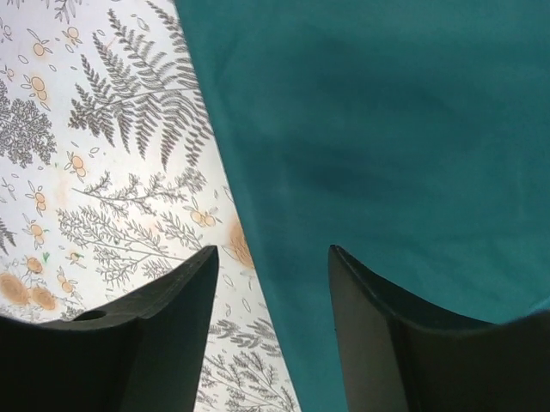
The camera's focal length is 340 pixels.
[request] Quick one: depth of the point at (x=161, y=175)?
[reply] 24.0 cm
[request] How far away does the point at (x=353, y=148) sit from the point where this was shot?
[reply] 19.1 cm
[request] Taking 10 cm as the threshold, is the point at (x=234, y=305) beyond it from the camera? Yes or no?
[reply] yes
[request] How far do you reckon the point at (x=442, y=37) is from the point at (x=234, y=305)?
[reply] 22.1 cm
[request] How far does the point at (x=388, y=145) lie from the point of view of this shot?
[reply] 18.5 cm
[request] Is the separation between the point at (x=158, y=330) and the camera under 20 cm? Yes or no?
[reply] yes
